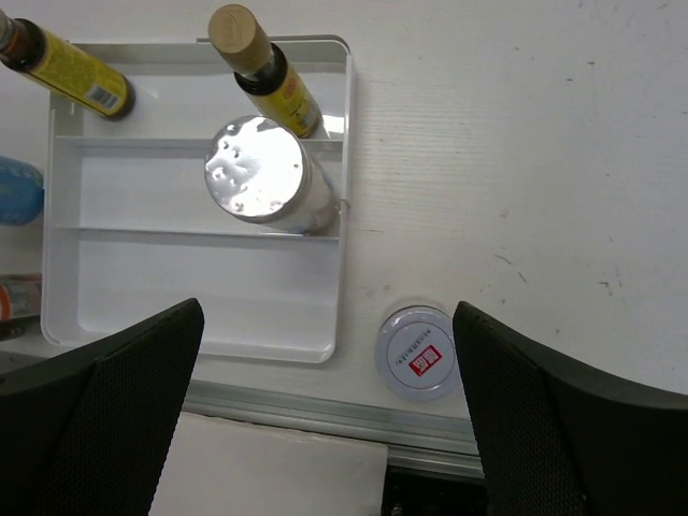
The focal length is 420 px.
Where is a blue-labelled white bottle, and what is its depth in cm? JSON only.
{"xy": [19, 177], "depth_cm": 35.3}
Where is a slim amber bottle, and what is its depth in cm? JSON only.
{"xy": [34, 53], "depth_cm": 29.3}
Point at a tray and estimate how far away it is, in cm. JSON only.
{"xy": [140, 241], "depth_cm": 40.0}
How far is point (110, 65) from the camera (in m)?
0.40
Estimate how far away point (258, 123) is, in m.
0.23
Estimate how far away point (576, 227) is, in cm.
35.2
